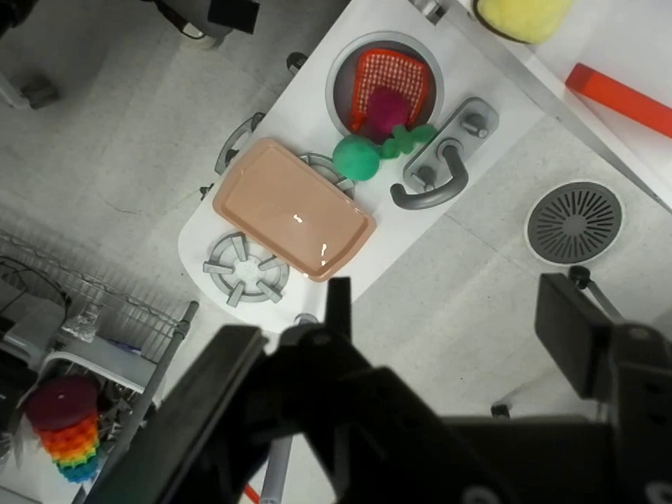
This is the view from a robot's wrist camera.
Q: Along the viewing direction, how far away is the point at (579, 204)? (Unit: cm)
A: 118.1
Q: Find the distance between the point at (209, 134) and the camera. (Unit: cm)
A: 122.9
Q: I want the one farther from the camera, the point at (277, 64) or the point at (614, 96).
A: point at (277, 64)
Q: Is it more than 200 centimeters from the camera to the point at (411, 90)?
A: no
